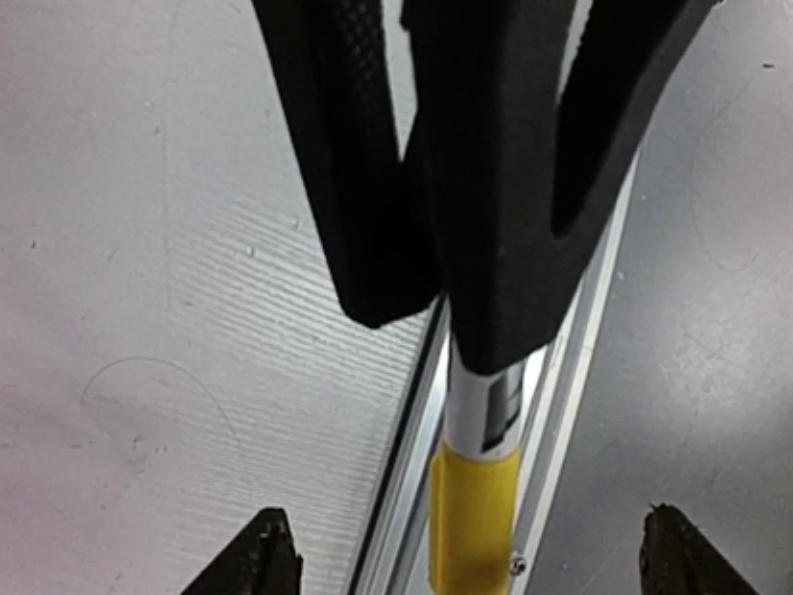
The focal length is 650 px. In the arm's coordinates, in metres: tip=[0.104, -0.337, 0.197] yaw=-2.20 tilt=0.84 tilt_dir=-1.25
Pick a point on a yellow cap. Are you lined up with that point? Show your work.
Yellow cap: pixel (469, 494)
Where the gripper would land if it went straight down: (479, 535)
Gap right in the picture ≈ -0.009 m
Gap up in the picture ≈ 0.011 m
Picture right, in the arm's axes = (cos(yaw), sin(yaw)) = (cos(-2.20), sin(-2.20)) = (-0.589, -0.808)
Picture up, in the arm's axes = (-sin(yaw), cos(yaw)) = (0.808, -0.589)
Move = gap right * picture right + gap up * picture up = -0.009 * (-0.589, -0.808) + 0.011 * (0.808, -0.589) = (0.014, 0.001) m
Goal = tip + move = (0.104, -0.337) + (0.014, 0.001) = (0.118, -0.336) m
Distance to move = sqrt(0.014^2 + 0.001^2) = 0.014 m
Lined up (within 0.02 m)? 0.014 < 0.02, so yes
